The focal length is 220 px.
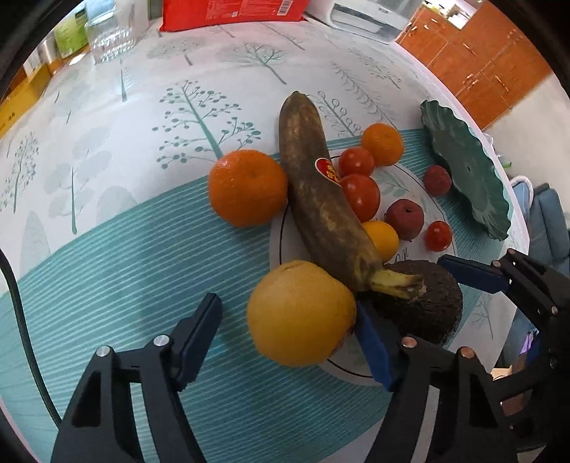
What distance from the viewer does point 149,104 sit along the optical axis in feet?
0.49

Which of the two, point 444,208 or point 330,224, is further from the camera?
point 444,208

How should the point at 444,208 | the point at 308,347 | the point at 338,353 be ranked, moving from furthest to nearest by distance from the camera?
the point at 444,208 > the point at 338,353 > the point at 308,347

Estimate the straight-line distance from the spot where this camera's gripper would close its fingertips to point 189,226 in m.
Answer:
0.07

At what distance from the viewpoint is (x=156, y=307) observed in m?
0.11

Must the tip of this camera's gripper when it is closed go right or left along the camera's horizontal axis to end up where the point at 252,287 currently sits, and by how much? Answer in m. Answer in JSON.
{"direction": "left", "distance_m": 0.019}

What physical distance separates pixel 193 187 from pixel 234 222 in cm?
4.7

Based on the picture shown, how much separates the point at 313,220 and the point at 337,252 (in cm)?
2.3

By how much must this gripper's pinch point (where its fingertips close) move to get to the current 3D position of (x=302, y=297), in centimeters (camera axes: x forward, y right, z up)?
(-4.2, 0.8, 1.2)

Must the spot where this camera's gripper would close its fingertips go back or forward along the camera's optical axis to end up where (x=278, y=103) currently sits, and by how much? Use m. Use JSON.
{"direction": "forward", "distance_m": 0.049}

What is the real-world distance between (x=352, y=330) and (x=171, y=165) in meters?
0.16

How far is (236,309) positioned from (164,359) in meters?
0.06

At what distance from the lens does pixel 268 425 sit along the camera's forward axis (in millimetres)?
106

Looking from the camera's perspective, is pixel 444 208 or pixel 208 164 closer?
pixel 208 164

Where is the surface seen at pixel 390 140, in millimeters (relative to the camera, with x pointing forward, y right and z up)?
(157, 92, 87)

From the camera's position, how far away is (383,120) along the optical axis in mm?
215

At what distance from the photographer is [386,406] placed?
0.13 m

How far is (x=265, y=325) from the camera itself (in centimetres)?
8.9

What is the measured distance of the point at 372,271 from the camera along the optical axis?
9.7cm

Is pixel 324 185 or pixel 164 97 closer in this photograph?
pixel 324 185

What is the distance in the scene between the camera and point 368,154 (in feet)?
0.51

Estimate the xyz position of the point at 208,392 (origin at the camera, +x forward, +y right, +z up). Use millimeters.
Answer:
(105, -46, -93)

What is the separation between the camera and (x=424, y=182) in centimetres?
19.5

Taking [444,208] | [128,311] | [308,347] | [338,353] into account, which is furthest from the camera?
[444,208]

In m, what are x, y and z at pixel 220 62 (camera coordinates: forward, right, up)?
(0.184, -0.074, 0.209)

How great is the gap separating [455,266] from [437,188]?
0.349 feet

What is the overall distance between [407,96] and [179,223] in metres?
0.38
